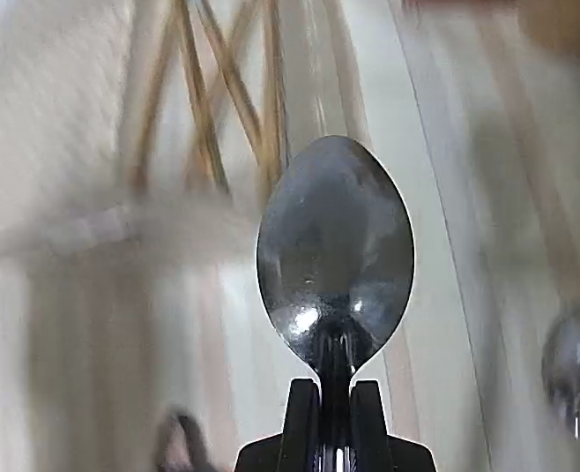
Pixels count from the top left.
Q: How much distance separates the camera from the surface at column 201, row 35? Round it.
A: 35 cm
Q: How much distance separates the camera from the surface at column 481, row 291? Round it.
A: 23 cm
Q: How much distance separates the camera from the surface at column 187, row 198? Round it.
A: 31 cm
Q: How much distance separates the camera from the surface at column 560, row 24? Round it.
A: 23 cm
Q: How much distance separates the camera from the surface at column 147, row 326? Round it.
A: 29 cm
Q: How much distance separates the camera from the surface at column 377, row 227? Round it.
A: 12 cm
